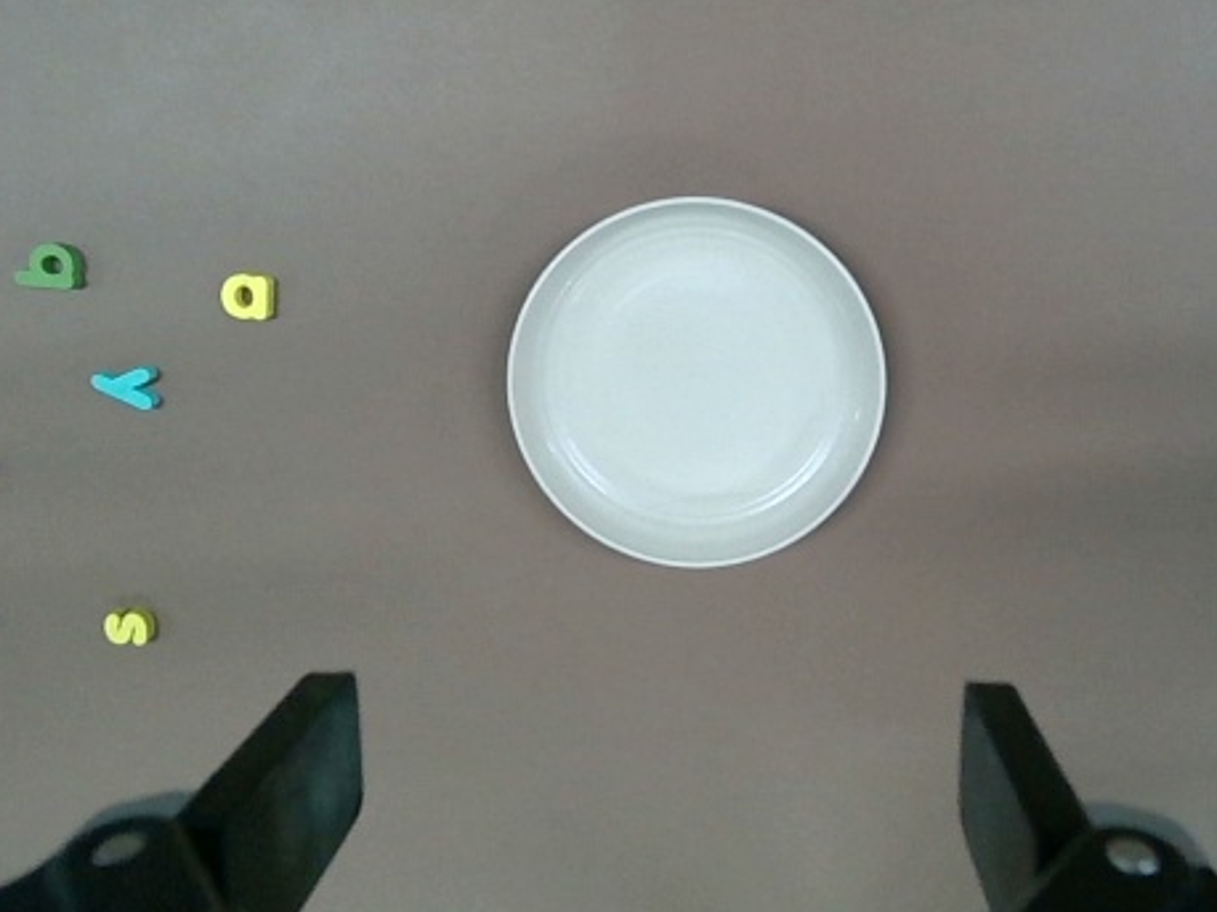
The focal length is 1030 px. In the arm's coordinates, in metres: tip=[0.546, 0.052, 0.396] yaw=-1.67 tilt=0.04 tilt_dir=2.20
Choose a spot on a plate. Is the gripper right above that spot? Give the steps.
Plate: at (697, 352)
Going straight down, the gripper lands at: (730, 336)
Error right in the image ≈ -0.018 m
Error up in the image ≈ -0.009 m
Image right, in the arm's axes = (cos(yaw), sin(yaw)) = (cos(-1.67), sin(-1.67)) = (-0.099, -0.995)
Image up, in the arm's axes = (-sin(yaw), cos(yaw)) = (0.995, -0.099)
Move = error right × image right + error up × image up = -0.018 × (-0.099, -0.995) + (-0.009) × (0.995, -0.099) = (-0.007, 0.019) m
New position = tip + move = (0.546, 0.052) + (-0.007, 0.019) = (0.539, 0.071) m
Distance to move = √((-0.007)² + 0.019²) = 0.02025 m
Lined up (within 0.02 m)? 0.02025 ≥ 0.02, so no
